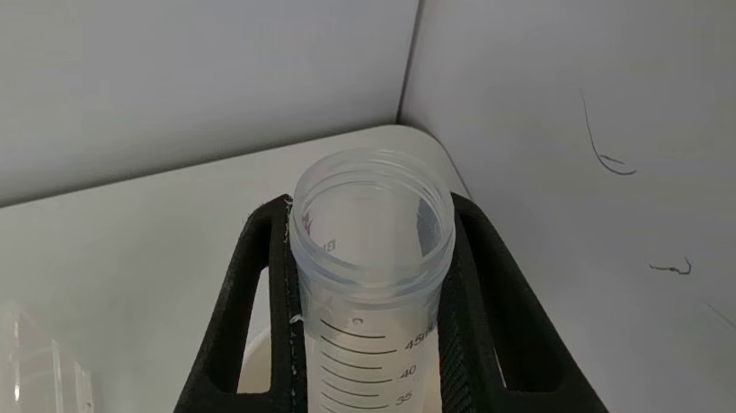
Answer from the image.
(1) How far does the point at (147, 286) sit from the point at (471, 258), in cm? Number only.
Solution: 19.9
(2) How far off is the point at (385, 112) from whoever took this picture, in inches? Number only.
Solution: 13.8
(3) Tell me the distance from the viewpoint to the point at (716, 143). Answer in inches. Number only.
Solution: 6.2
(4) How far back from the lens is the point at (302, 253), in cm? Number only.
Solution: 10.5
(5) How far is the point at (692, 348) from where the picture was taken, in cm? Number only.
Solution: 18.0
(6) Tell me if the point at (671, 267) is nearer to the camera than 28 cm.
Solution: Yes.
